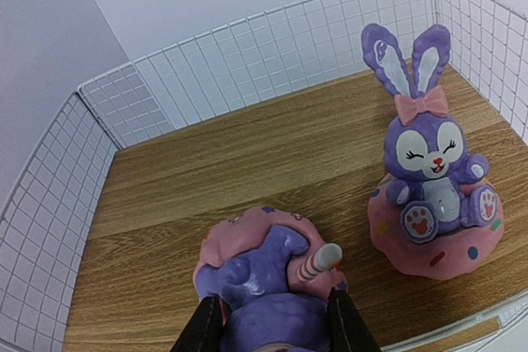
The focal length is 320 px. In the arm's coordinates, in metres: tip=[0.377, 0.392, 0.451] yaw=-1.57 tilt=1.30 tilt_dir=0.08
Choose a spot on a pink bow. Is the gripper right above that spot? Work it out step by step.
Pink bow: pixel (421, 107)
Going straight down, the gripper lands at: (271, 310)
Offset right in the picture ≈ 0.067 m
Offset up in the picture ≈ 0.062 m
Picture right, in the arm's axes = (cos(yaw), sin(yaw)) = (cos(-1.57), sin(-1.57)) = (0.001, -1.000)
Picture up, in the arm's axes = (-sin(yaw), cos(yaw)) = (1.000, 0.001)
Move = offset right × picture right + offset up × picture up = 0.067 × (0.001, -1.000) + 0.062 × (1.000, 0.001) = (0.062, -0.067) m
Target = tip + move = (0.377, 0.392) + (0.062, -0.067) = (0.439, 0.325) m
Distance to move = √(0.062² + (-0.067)²) = 0.091 m
Lined up (within 0.02 m)? 0.091 ≥ 0.02, so no
